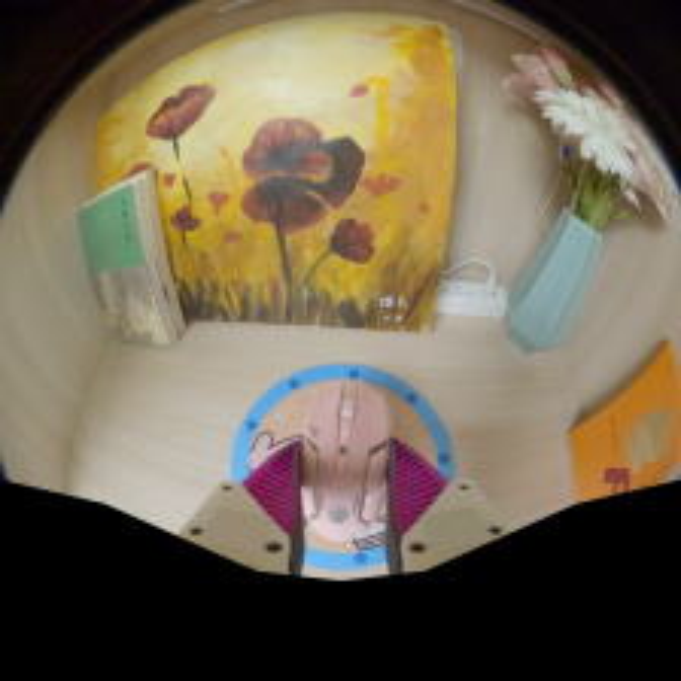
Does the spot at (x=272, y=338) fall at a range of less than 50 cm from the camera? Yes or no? Yes
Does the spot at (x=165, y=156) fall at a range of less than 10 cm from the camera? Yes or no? No
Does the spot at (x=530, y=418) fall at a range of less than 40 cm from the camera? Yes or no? Yes
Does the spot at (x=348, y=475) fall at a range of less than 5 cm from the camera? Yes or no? No
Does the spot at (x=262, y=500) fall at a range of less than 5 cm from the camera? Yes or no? No
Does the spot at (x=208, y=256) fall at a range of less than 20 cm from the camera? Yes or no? No
